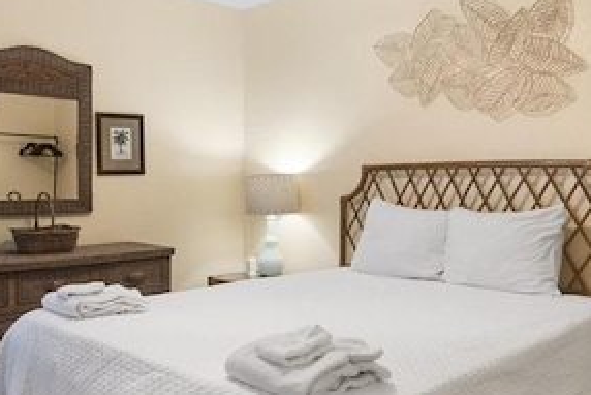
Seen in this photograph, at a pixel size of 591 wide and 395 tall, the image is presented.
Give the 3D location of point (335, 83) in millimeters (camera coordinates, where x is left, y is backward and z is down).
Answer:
(-249, -4075, -735)

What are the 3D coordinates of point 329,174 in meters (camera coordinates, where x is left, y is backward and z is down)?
(-0.21, -4.13, -0.14)

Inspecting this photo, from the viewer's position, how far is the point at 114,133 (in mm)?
3929

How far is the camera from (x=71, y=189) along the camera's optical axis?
3676 mm

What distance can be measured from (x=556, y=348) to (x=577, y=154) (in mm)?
1240

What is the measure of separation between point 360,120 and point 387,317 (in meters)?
1.91

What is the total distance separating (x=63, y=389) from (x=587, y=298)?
213cm

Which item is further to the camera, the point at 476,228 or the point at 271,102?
the point at 271,102

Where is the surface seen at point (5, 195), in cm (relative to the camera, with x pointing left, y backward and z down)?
(168, -340, -1)

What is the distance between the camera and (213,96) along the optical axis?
454 centimetres

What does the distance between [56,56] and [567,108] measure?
282cm

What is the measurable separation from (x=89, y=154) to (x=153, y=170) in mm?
504

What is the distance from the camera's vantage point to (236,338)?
1.92 m

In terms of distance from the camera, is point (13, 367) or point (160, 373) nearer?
point (160, 373)

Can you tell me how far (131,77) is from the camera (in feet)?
13.3

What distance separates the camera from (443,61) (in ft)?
11.5

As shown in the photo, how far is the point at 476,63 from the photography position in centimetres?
335

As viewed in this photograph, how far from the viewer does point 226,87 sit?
4627mm

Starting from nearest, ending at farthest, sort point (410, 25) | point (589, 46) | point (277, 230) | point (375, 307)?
point (375, 307) < point (589, 46) < point (410, 25) < point (277, 230)

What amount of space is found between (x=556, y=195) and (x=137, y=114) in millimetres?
2594

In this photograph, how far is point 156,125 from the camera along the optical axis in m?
4.18

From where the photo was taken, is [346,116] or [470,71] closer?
[470,71]

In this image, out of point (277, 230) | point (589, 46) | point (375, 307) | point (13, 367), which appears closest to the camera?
point (13, 367)
